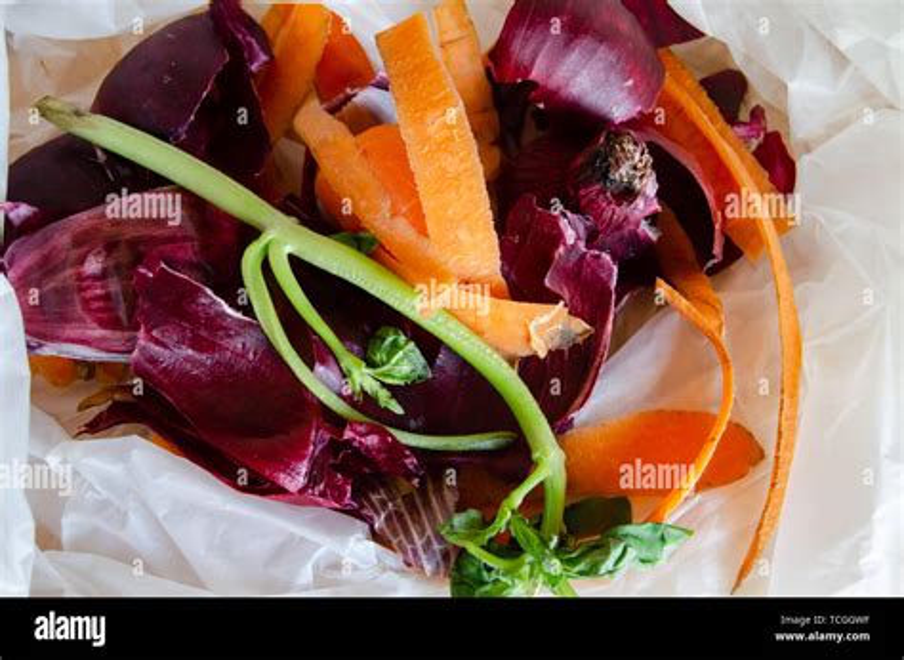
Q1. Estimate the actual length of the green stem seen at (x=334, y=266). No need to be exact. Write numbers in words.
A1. One hundred seventy-two millimetres.

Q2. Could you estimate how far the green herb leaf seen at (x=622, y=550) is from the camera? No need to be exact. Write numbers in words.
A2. Five hundred nine millimetres.

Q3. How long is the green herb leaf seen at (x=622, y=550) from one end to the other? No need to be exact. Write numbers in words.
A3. Thirty-five millimetres.

